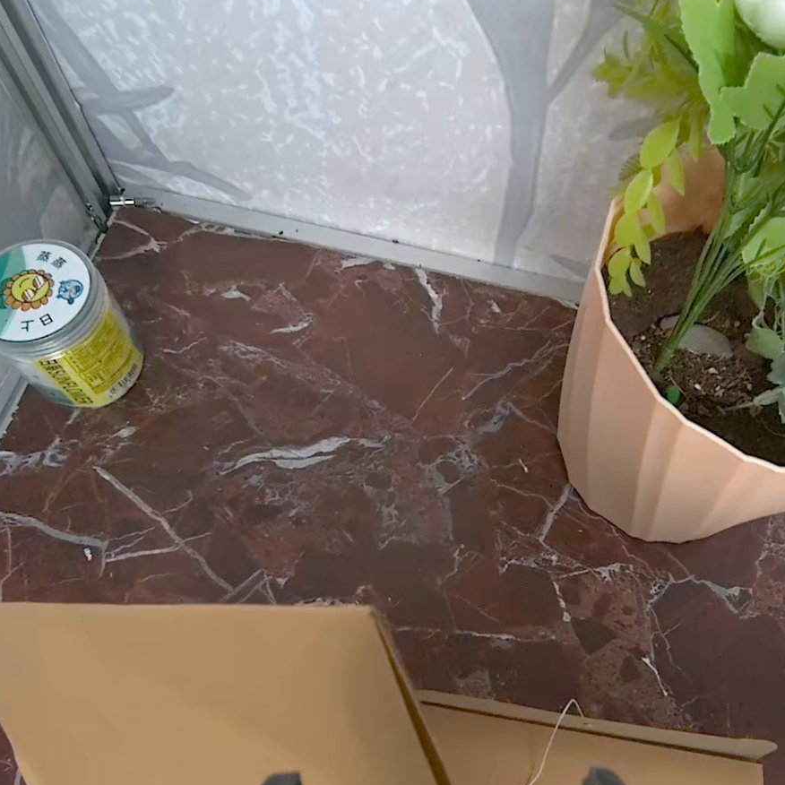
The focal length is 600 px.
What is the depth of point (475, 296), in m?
0.532
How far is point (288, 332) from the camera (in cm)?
50.6
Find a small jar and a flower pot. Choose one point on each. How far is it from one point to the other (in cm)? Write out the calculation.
Small jar: at (44, 311), depth ≈ 39.8 cm
Flower pot: at (659, 475), depth ≈ 33.5 cm
Gap in the image plane ≈ 39.7 cm
Depth gap = 39.8 - 33.5 = 6.3 cm
Distance = √(gap in the image plane² + depth gap²) = √(39.7² + 6.3²) = 40.2 cm
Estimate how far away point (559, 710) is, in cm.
40.7
